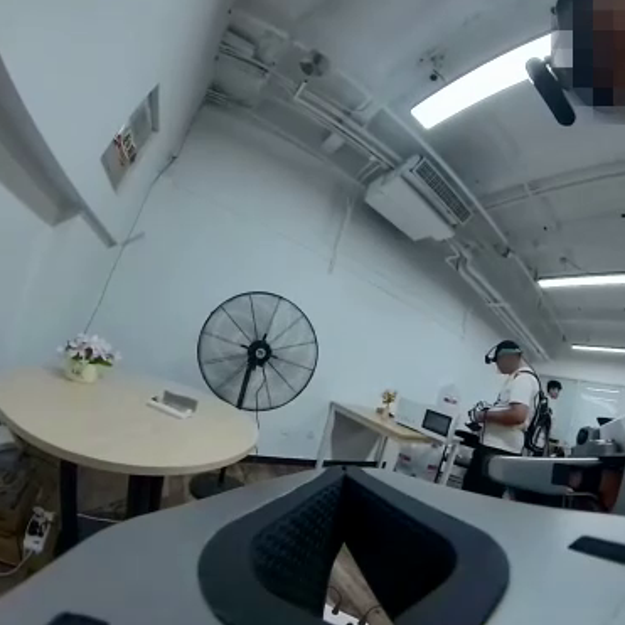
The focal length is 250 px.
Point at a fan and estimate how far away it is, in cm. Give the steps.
Pixel: (256, 342)
Endpoints: (215, 309), (299, 393)
Size in the image = √((299 − 215)² + (393 − 309)²) = 119 px
Real size ≈ 79.1 cm
Distance = focal length × real size / size in the image = 250 × 79.1 / 119 = 166.2 cm
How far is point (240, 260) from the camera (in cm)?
211.4
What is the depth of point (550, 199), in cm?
243.6
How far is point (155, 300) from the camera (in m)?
1.76
